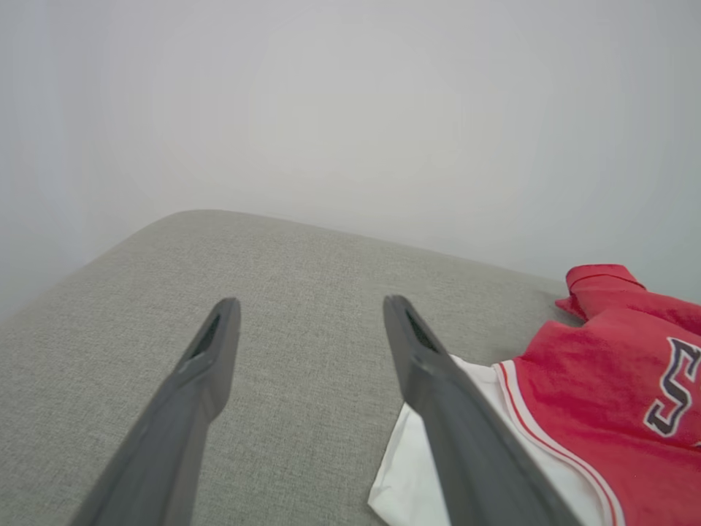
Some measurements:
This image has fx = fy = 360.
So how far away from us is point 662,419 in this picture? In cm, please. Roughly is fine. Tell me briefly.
The estimated depth of point 662,419 from the camera is 25 centimetres.
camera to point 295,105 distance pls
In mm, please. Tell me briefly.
The distance between the lens and point 295,105 is 558 millimetres.
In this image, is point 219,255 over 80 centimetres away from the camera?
no
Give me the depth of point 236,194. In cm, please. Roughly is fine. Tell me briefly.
The estimated depth of point 236,194 from the camera is 64 centimetres.
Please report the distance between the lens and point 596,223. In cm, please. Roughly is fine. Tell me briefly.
Along the camera's viewing axis, point 596,223 is 62 centimetres out.
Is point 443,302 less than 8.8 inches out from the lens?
no
